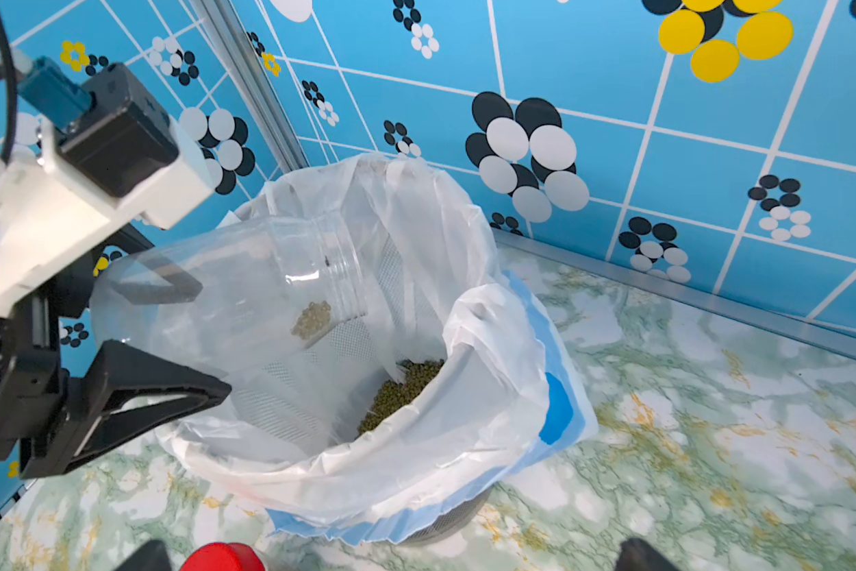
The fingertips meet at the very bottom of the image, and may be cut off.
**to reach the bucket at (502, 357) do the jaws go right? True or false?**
true

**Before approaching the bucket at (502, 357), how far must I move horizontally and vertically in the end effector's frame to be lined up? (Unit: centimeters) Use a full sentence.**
To center the bucket at (502, 357) on the tool axis, the gripper moves 6.0 cm right and 4.1 cm down.

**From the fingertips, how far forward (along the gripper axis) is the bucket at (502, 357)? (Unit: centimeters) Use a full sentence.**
The forward offset of the bucket at (502, 357) from the gripper's fingertips along the approach axis is 13.8 cm.

